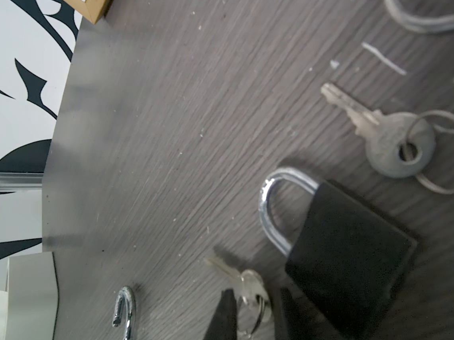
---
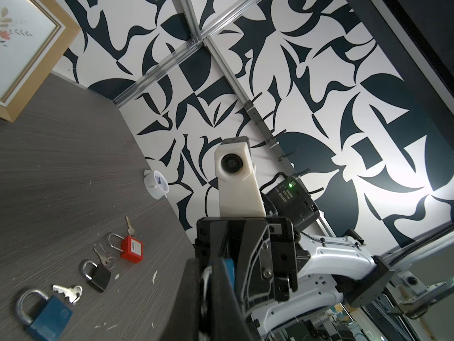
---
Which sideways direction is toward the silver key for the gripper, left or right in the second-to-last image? right
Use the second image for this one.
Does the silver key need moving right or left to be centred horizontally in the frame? right
